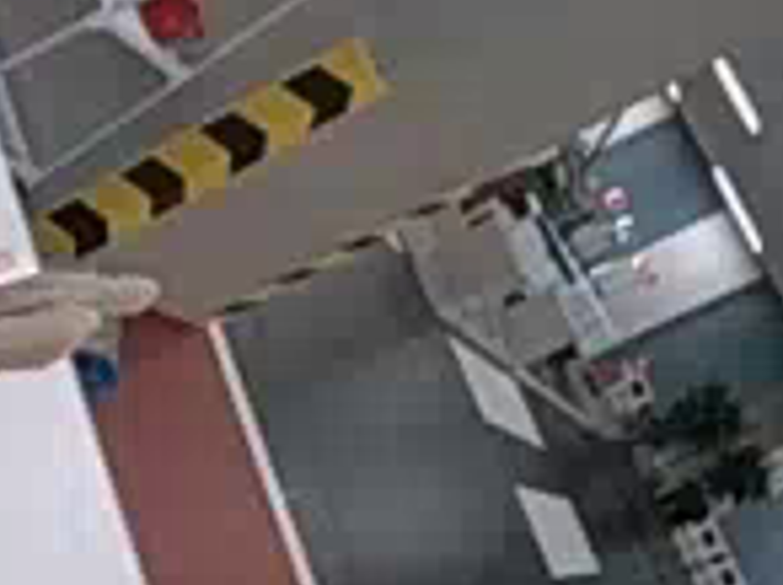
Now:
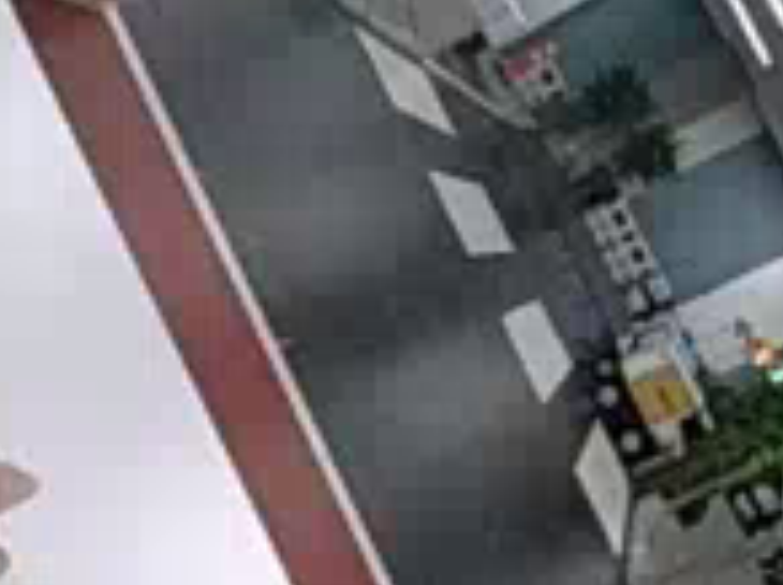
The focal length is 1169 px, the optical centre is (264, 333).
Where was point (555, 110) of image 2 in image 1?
[643, 422]
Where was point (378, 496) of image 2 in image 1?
out of view
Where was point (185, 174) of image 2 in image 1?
[271, 492]
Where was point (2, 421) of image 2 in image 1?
out of view
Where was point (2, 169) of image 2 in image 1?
out of view
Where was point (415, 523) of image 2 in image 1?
out of view
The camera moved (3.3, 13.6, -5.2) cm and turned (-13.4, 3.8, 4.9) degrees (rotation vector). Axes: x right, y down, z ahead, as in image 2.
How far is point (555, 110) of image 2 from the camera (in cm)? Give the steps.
In image 1: (643, 422)
Lens distortion: small
Corrected for the turn = (643, 422) rotated by (13.4, -3.8, -4.9) degrees = (557, 119)
Parallax in y = 119 - 110 = 9 px, too small to triangulate
Depth ≈ 1471.4 cm
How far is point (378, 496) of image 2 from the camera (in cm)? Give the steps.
In image 1: out of view, so can't triangulate
Depth ≈ 356.0 cm
